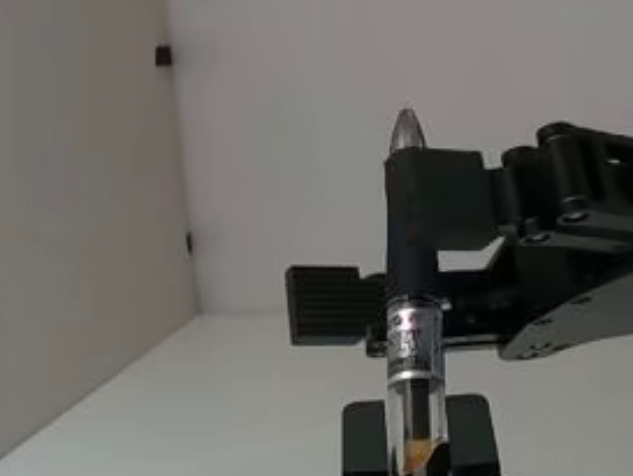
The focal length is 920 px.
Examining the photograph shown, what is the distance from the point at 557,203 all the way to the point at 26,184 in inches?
22.12

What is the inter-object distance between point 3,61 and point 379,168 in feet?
1.14

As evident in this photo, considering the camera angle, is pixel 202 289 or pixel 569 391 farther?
pixel 202 289

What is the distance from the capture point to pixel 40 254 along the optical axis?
691 mm

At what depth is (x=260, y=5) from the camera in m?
0.83

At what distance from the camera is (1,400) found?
2.154ft

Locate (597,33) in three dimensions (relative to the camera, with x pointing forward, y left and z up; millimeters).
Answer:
(749, -239, 173)

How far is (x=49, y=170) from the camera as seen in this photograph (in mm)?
695

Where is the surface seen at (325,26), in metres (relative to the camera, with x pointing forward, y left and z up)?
(0.818, -0.009, 0.192)

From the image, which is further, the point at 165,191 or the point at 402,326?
the point at 165,191

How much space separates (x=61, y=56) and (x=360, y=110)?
0.27 m

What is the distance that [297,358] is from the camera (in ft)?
2.68

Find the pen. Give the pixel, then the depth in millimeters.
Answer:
(420, 391), 183 millimeters

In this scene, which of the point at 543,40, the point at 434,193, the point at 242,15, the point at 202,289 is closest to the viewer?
the point at 434,193

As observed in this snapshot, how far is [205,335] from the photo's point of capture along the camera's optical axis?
0.89 m

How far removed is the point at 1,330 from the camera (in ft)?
2.14

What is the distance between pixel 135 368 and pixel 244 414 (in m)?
0.15

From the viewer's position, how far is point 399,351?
0.19 metres
